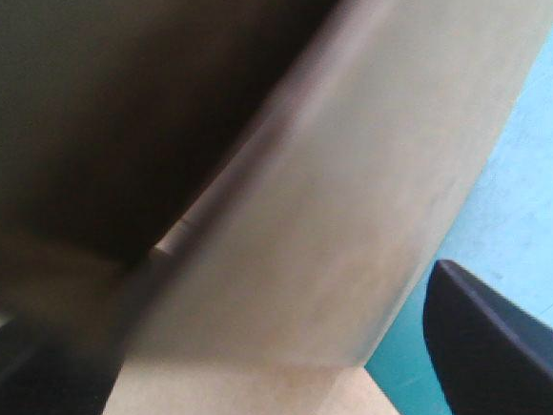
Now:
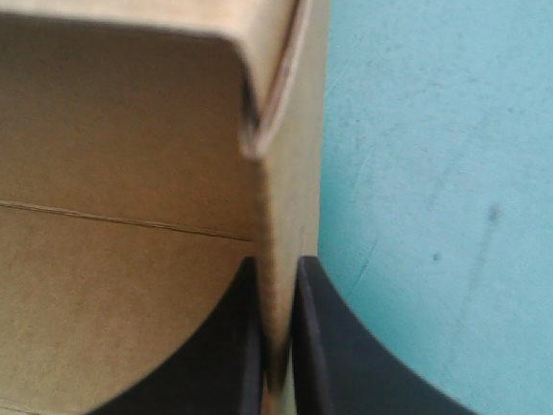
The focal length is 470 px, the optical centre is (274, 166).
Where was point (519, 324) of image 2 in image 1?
out of view
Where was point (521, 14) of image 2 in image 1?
out of view
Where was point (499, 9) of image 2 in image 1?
out of view
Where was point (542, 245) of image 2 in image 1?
out of view
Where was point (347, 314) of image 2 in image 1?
on the gripper
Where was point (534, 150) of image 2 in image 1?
out of view
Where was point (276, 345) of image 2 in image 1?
on the gripper
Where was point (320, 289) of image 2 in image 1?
on the gripper
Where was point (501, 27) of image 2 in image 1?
out of view
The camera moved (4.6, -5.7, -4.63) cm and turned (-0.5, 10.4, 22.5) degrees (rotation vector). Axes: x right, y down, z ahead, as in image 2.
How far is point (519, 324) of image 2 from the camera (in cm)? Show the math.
In image 1: out of view, so can't triangulate
Depth by eye ~ 23.6 cm
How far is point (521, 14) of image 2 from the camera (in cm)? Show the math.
In image 1: out of view, so can't triangulate
Depth by eye ~ 27.1 cm
